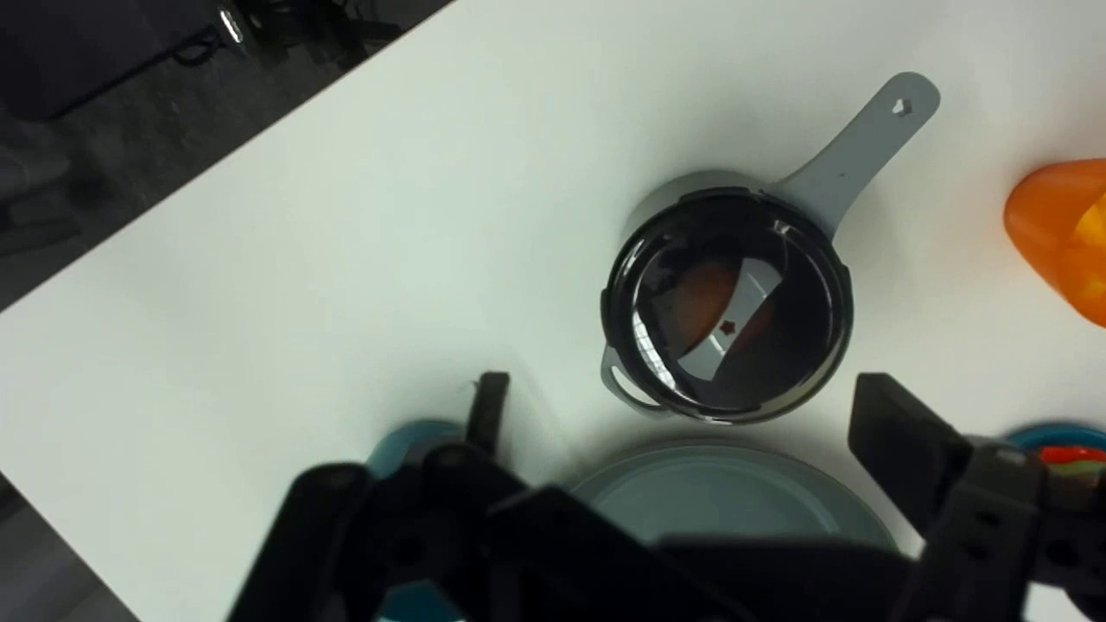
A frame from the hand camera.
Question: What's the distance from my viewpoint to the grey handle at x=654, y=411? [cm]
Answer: 35.3 cm

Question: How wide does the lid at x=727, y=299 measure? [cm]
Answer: 11.7 cm

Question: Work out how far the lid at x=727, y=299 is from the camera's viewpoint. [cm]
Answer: 30.4 cm

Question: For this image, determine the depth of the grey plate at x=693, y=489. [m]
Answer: 0.440 m

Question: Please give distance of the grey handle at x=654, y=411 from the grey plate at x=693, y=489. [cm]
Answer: 11.7 cm

